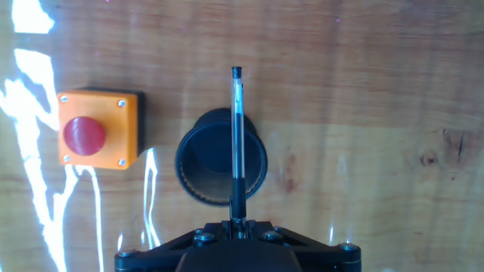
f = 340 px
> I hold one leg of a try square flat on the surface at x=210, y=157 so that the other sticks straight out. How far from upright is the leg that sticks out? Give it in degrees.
1
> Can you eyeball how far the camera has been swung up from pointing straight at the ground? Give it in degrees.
14
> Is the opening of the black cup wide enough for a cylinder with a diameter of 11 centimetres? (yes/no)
no
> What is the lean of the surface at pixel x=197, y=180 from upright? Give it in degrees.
4
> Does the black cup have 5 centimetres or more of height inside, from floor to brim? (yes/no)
yes
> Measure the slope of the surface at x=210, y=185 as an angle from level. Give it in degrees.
86
